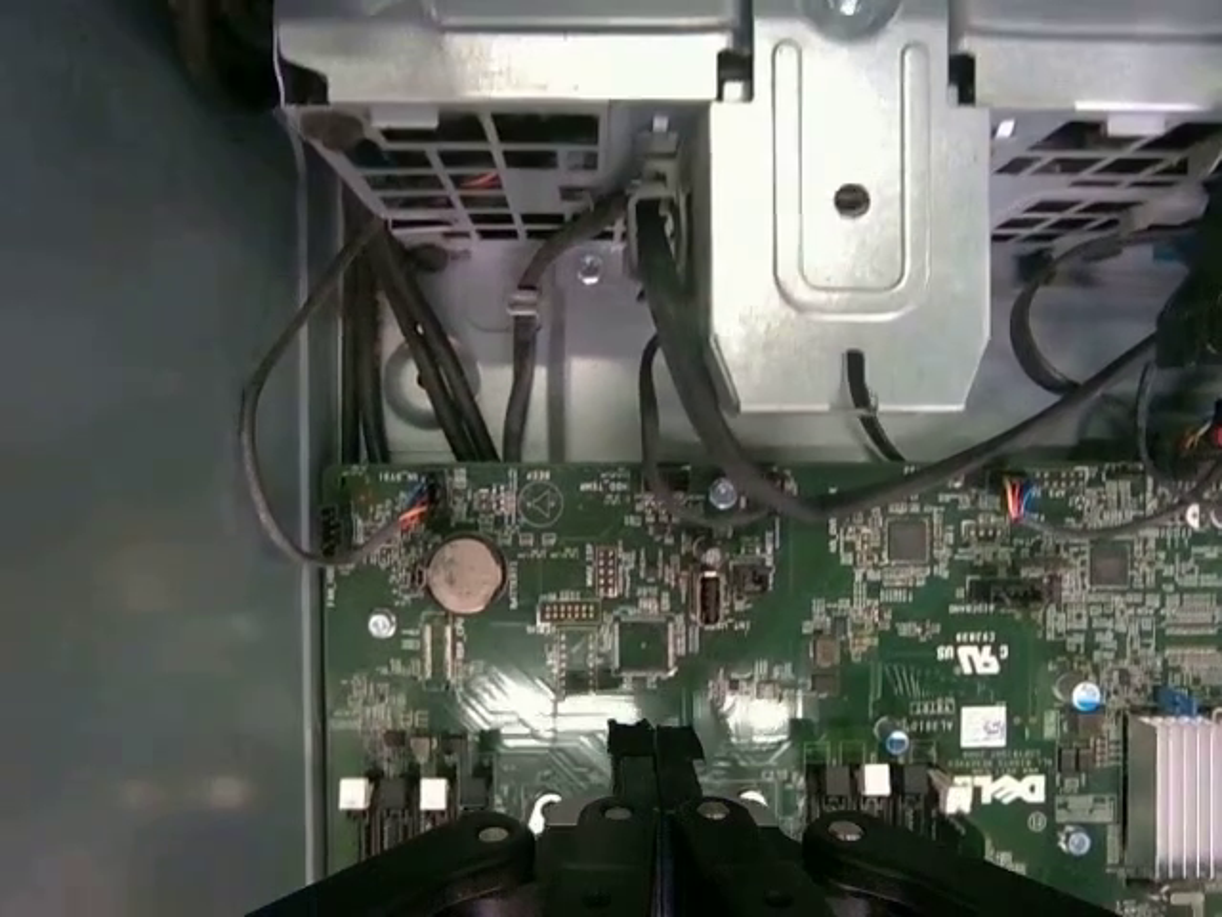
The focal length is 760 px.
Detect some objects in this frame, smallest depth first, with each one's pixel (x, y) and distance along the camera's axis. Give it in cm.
1. black cable: [862, 398], 12.9 cm
2. black cable: [665, 297], 13.7 cm
3. black cable: [610, 209], 17.9 cm
4. black cable: [1026, 348], 20.1 cm
5. black cable: [1148, 377], 20.3 cm
6. silver heat sink: [1173, 765], 20.6 cm
7. black cable: [1211, 476], 20.7 cm
8. green circuit board: [493, 646], 21.1 cm
9. black cable: [430, 346], 21.7 cm
10. silver metal bracket: [524, 302], 22.1 cm
11. black cable: [350, 404], 22.2 cm
12. black cable: [365, 323], 22.3 cm

